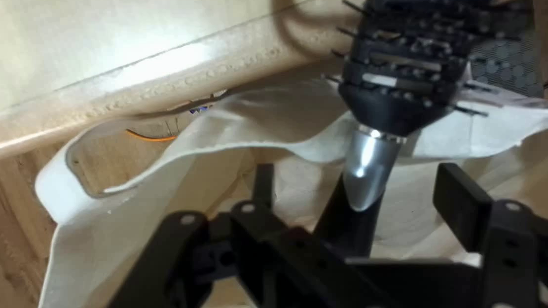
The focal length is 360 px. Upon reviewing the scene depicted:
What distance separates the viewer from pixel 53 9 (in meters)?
0.187

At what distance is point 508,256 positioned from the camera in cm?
8.8

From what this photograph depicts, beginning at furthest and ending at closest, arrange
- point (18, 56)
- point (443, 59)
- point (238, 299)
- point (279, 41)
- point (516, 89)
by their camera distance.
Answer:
1. point (516, 89)
2. point (238, 299)
3. point (18, 56)
4. point (279, 41)
5. point (443, 59)

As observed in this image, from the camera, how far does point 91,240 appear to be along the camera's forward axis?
204mm

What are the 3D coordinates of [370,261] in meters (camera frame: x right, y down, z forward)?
(0.026, 0.029, 0.098)

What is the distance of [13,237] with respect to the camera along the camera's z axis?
1212mm

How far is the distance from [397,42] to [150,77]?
0.121 m

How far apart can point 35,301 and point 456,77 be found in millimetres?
1540

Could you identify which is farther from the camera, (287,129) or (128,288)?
(287,129)

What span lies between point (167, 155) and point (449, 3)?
0.124 metres

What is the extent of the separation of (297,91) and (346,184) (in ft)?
0.249

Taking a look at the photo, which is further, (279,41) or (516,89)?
(516,89)

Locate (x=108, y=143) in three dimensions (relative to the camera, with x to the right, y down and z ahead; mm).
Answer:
(-478, -32, 1072)

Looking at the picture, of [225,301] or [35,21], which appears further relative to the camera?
[225,301]

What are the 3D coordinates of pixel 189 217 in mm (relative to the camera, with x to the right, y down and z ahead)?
(-26, 19, 113)

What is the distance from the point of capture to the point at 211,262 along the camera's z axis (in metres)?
0.115

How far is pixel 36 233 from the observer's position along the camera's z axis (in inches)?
46.96

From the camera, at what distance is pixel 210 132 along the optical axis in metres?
0.171

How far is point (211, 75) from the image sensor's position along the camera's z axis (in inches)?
7.09

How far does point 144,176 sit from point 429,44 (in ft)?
0.411

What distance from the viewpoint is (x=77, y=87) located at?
193mm

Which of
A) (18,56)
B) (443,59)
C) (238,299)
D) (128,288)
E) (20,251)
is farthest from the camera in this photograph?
(20,251)

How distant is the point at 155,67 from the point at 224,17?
0.143ft
